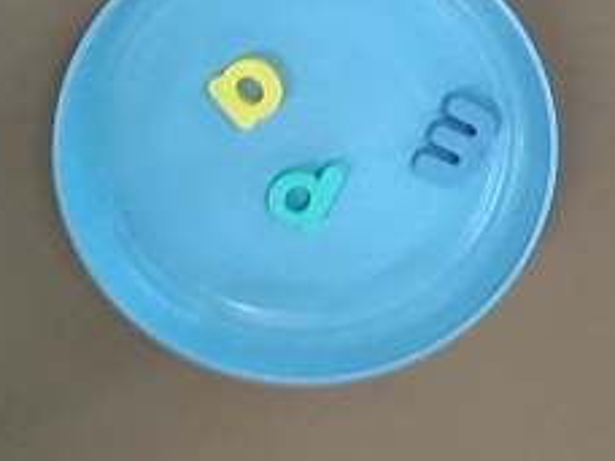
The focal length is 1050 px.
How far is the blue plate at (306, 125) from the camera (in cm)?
41.0
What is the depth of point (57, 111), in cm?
38.6
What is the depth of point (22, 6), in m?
0.392
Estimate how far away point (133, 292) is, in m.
0.431
